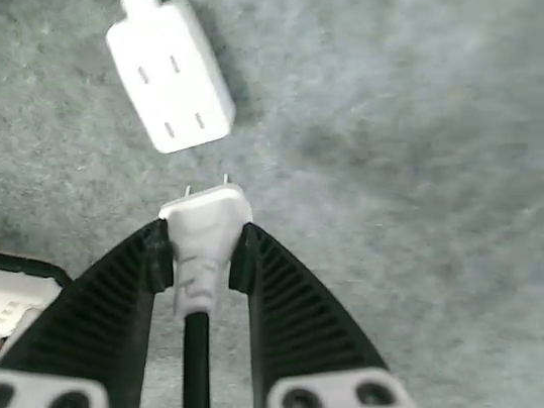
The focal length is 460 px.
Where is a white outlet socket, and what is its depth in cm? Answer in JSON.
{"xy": [170, 75], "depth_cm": 15.8}
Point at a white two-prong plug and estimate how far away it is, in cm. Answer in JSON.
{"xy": [203, 214], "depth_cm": 13.1}
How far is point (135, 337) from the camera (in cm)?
9.4
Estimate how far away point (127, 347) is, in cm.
8.8
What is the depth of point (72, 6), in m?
0.171
